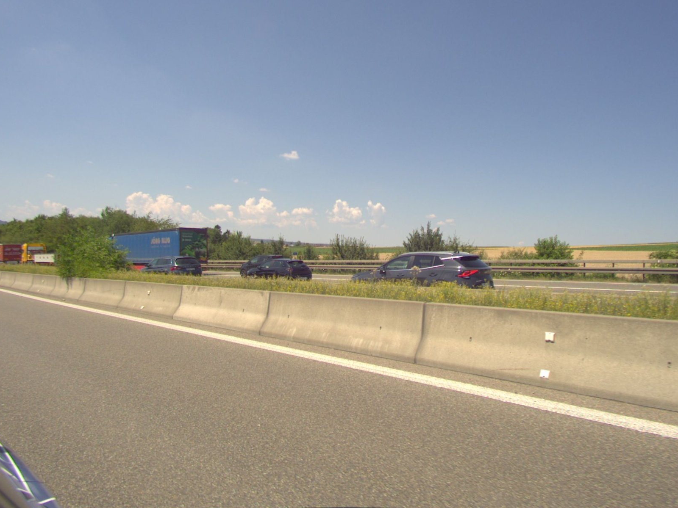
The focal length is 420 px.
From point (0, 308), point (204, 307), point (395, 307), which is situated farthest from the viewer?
point (0, 308)

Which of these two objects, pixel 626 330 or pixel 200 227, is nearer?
pixel 626 330

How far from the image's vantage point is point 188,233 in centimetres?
3547

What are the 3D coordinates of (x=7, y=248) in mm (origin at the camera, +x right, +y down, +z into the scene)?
(-56460, -947, 73369)

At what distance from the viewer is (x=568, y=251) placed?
26361 millimetres

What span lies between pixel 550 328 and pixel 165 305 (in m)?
9.21

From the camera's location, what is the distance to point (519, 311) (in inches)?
199

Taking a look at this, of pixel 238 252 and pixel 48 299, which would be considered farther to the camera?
pixel 238 252

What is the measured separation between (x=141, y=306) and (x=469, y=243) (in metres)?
24.3

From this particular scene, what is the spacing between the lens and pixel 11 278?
22.8m

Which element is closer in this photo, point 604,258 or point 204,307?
point 204,307

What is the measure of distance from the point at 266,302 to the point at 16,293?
1684 cm

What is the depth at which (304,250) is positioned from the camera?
4205 centimetres

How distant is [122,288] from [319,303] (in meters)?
8.46

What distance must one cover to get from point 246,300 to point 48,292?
1349 centimetres

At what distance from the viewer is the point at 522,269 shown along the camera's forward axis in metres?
9.98

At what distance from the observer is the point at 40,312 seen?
39.9 feet

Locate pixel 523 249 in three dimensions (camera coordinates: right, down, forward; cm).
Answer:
(1276, -27, 2899)

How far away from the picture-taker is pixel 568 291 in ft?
24.8

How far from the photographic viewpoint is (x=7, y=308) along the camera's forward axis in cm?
1329

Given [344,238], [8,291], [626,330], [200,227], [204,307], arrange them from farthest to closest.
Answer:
[344,238], [200,227], [8,291], [204,307], [626,330]

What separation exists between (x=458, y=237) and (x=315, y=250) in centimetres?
1492

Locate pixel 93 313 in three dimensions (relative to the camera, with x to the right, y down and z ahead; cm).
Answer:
(-681, 159, 1191)
